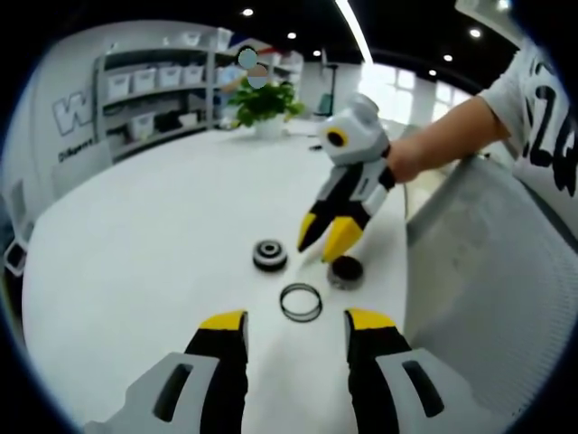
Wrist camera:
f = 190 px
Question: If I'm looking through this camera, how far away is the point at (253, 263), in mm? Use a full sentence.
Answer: The point at (253, 263) is at a depth of 232 millimeters.

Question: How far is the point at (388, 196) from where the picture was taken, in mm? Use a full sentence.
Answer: Seen from the camera, the point at (388, 196) lies at a depth of 418 millimeters.

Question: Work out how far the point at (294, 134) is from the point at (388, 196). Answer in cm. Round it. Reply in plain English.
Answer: Straight-line distance, the point at (294, 134) to the point at (388, 196): 77 centimeters.

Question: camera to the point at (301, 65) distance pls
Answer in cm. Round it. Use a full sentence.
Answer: Measured from the camera, the point at (301, 65) is 349 centimeters away.

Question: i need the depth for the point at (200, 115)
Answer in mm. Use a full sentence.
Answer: Seen from the camera, the point at (200, 115) lies at a depth of 2220 millimeters.

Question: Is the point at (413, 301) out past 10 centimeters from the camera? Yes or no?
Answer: Yes

